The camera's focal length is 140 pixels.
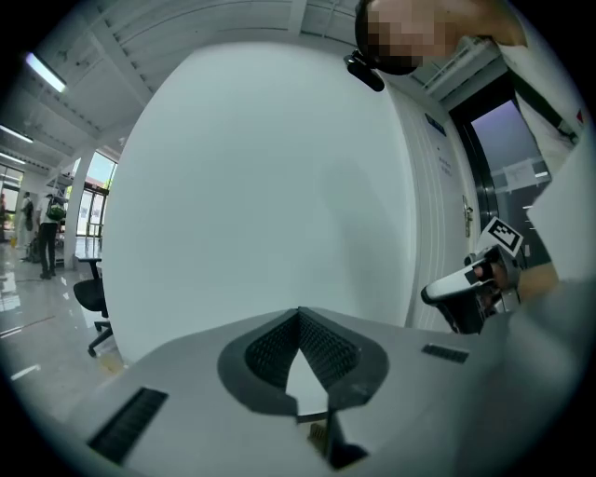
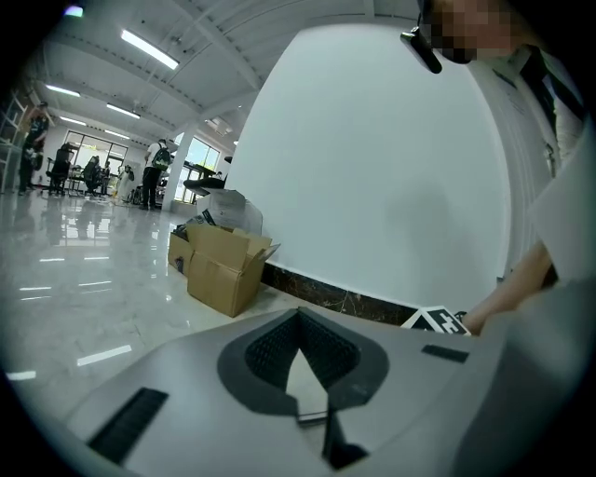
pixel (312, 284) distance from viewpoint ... 530 millimeters
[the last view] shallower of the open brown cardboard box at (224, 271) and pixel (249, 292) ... the open brown cardboard box at (224, 271)
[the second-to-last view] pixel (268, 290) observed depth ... 409 millimeters
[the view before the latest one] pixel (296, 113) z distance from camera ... 470 millimeters
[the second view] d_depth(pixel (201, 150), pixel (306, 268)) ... 3202 millimeters
